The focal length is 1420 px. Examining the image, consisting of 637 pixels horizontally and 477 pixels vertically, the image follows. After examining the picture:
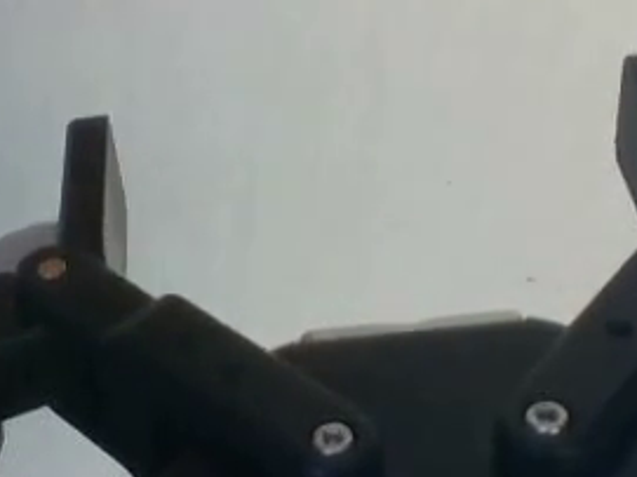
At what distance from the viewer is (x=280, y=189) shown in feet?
1.643

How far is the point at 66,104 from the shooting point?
466mm

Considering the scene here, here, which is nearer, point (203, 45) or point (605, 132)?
point (203, 45)

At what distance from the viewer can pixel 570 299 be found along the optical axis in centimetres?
55.2

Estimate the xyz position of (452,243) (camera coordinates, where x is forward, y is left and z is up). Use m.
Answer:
(0.527, -0.049, -0.002)

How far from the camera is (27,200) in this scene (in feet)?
1.602

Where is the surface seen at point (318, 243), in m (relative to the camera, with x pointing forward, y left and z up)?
(0.518, 0.000, -0.002)

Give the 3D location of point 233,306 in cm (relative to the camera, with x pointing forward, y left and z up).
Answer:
(53.2, 3.1, -2.5)

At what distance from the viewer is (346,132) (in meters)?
0.490

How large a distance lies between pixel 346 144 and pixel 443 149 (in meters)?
0.034

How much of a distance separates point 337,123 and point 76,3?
9.8cm

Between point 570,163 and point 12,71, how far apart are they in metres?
0.195

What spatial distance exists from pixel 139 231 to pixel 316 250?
6.5 cm

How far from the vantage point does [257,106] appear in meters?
0.478

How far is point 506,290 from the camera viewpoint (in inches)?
21.49

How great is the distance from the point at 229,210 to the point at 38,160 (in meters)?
0.070

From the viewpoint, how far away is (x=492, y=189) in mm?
514

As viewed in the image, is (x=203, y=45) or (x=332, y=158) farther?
(x=332, y=158)

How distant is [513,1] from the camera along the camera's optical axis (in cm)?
46.7

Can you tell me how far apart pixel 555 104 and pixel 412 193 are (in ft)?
0.187
